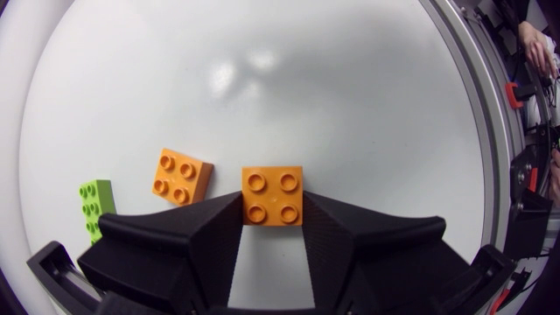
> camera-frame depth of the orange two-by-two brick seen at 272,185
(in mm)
103 millimetres
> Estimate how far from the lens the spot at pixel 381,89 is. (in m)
0.131 metres
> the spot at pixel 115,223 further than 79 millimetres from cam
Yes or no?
No
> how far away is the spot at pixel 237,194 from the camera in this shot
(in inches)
3.7 inches
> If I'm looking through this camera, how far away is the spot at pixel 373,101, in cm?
13.1 centimetres
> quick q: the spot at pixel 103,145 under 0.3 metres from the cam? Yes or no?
Yes
